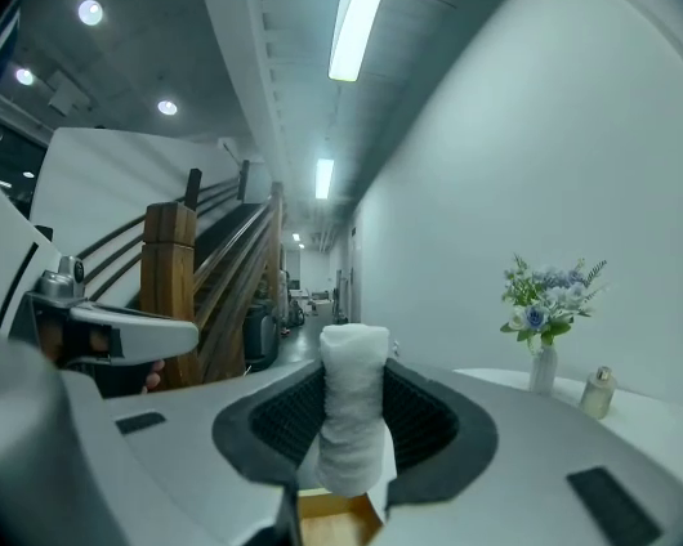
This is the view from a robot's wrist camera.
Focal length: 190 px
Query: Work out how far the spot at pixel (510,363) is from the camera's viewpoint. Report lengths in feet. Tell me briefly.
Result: 1.6 ft from the camera.
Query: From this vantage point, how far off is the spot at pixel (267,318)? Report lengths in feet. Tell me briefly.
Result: Roughly 6.5 ft.
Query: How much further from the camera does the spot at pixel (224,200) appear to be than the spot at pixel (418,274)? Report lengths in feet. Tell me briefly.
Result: Something like 7.6 ft.
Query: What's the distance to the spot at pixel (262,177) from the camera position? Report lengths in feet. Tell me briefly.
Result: Looks like 13.5 ft.
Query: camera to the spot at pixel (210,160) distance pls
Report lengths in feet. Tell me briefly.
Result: About 9.2 ft from the camera.
